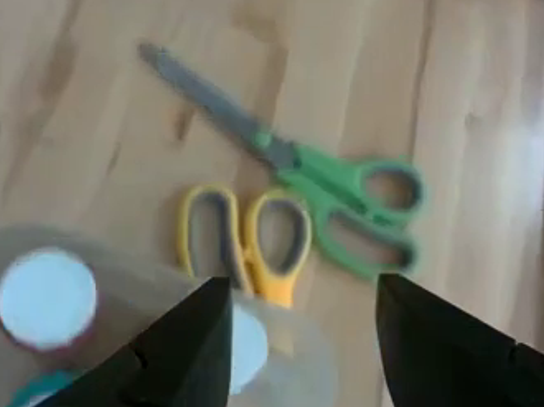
> Which way is the yellow-handled scissors located at 261,277 from the fingertips, left or right, and how far?
Left: 12 mm
> Which way, and how far, should the hand shift sideways to be centered on the green scissors located at 327,178?
Right: 24 mm
